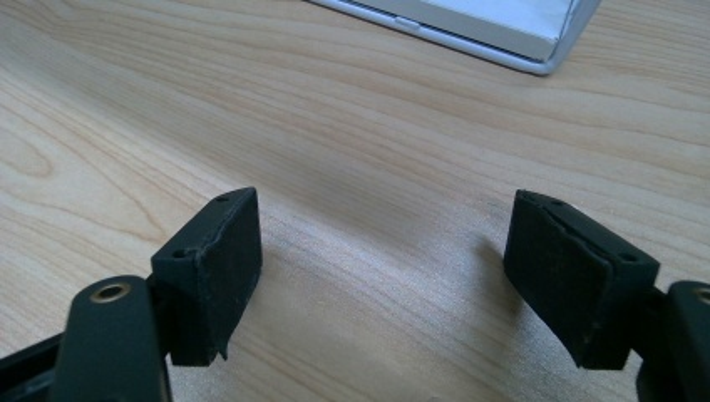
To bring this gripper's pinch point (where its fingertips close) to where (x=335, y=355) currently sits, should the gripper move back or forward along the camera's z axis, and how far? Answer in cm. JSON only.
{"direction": "back", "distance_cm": 1.7}

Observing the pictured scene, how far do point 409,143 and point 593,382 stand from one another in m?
0.085

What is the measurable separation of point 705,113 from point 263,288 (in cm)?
16.9

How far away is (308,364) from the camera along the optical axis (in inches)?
3.70

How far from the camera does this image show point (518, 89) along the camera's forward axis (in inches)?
5.44

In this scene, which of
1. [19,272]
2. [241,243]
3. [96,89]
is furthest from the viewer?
[96,89]

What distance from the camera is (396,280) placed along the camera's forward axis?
10.4 cm

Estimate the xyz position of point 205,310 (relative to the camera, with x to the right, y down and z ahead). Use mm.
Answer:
(-26, 19, 65)

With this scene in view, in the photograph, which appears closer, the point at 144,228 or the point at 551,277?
the point at 551,277

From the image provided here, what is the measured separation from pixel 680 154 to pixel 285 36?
154mm

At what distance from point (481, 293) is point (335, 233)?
4.5 cm

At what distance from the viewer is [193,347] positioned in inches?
2.62

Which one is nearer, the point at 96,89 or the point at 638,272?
the point at 638,272

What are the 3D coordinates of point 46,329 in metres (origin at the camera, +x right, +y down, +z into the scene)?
(-0.083, 0.034, 0.098)

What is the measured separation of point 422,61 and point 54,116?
14.0 centimetres

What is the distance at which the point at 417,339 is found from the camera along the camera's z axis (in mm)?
97

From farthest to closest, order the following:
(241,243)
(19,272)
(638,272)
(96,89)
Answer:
(96,89)
(19,272)
(241,243)
(638,272)

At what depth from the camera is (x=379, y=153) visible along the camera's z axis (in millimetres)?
125

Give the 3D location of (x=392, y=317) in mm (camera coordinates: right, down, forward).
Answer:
(11, 32, 99)

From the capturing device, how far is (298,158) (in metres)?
0.124

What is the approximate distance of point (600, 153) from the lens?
0.125m

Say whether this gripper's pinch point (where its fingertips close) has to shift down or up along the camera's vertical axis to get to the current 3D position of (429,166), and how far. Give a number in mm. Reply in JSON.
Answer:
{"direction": "up", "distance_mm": 20}

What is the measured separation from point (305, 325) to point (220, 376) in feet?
0.081

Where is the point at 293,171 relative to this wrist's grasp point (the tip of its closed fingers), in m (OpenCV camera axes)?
(-0.029, -0.018, 0.009)

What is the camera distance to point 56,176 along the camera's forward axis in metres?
0.120

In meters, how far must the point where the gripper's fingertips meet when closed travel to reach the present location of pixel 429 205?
0.017

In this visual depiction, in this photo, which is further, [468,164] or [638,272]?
[468,164]
